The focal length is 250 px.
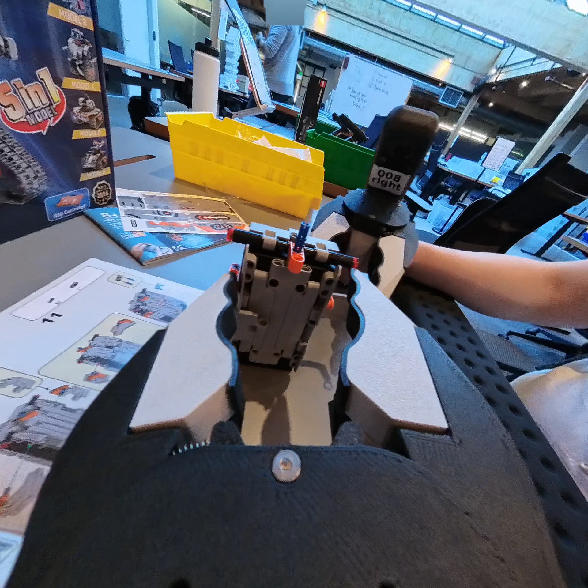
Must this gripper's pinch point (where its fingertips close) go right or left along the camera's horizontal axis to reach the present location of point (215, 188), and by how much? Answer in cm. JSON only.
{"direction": "left", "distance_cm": 15.0}

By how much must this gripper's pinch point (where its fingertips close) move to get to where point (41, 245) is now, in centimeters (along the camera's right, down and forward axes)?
(-24.4, -3.2, 8.6)

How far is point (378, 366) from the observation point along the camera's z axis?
7.6 centimetres

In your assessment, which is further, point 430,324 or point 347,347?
point 430,324

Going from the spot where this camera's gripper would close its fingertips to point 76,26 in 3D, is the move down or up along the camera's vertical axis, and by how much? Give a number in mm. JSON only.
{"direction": "up", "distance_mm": 224}

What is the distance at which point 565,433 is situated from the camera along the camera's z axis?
23.2 centimetres

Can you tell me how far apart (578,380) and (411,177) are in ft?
0.938

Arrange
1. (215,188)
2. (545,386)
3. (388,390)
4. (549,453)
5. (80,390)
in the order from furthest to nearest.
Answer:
(215,188), (545,386), (549,453), (80,390), (388,390)

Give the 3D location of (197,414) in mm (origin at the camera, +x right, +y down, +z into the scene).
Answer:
(-25, 31, 64)

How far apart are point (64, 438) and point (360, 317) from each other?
6.42 inches

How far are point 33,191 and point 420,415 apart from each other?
351 mm

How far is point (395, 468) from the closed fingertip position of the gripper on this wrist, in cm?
11.6

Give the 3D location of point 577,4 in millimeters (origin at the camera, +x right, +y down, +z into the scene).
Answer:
(4912, -5018, 4270)

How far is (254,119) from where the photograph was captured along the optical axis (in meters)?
1.486

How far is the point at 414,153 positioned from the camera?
22.1 cm

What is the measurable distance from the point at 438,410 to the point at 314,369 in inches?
6.33

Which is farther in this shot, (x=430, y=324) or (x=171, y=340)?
(x=430, y=324)

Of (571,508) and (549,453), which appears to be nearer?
(571,508)

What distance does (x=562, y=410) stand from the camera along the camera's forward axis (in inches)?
9.79

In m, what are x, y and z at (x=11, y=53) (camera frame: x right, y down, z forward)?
(-0.212, -0.181, 0.185)

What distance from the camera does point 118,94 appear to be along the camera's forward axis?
4034mm

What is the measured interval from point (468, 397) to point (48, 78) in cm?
36.7

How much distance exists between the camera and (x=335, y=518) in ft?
0.142

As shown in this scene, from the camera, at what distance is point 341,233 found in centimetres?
24.0

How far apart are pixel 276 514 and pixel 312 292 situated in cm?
11.2

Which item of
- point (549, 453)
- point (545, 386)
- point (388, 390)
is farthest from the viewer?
point (545, 386)

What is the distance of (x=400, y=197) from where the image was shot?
0.272 m
